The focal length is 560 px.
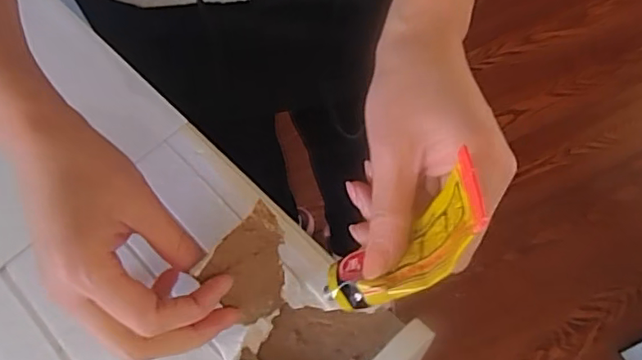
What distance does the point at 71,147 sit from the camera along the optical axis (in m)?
0.267

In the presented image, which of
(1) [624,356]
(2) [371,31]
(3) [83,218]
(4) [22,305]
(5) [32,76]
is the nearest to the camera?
(3) [83,218]

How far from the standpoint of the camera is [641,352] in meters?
0.916

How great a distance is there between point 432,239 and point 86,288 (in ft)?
0.506

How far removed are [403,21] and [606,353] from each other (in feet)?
3.062

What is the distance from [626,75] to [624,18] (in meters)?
0.159

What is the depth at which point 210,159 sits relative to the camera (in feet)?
1.213

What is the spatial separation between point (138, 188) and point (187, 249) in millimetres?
39

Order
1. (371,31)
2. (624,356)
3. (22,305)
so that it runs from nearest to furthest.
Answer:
(22,305)
(371,31)
(624,356)

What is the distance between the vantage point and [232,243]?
28.3 centimetres

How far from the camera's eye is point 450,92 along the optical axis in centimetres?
25.8

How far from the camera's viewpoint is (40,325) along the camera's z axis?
0.326m

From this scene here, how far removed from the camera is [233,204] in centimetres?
35.5

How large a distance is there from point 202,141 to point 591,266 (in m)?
0.953

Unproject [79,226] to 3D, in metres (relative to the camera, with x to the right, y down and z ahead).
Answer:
(-0.107, 0.021, 0.250)

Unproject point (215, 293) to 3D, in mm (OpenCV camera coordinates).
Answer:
(-51, 55, 272)

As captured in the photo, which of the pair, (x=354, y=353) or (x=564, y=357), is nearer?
(x=354, y=353)

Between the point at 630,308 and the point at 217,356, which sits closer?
the point at 217,356

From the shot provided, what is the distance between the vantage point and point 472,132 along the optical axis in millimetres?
250

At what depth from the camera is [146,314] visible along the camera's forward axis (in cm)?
25.2

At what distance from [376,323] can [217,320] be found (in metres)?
0.088

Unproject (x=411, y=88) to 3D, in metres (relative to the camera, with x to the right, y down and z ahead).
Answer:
(0.042, -0.042, 0.259)
